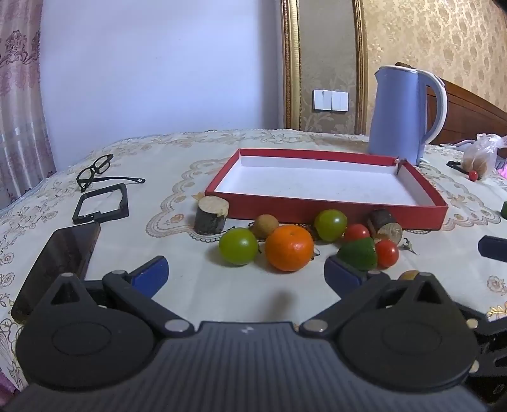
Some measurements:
<question>Measured horizontally, which side edge of the photo is a longer distance from the phone: right or left?</question>
<answer>right</answer>
<question>Where, left or right, would the phone be in a top-bottom flipped copy of the picture?</question>
<answer>left</answer>
